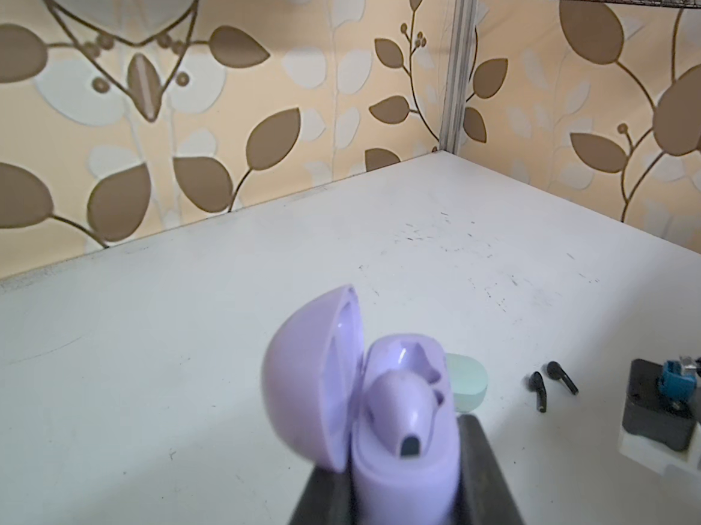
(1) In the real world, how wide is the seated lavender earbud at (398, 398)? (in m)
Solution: 0.012 m
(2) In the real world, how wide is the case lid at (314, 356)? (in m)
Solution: 0.019 m
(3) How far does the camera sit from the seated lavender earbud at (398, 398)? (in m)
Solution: 0.071 m
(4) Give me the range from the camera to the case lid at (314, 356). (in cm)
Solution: 7.6 cm
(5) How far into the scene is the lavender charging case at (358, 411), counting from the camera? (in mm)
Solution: 77 mm
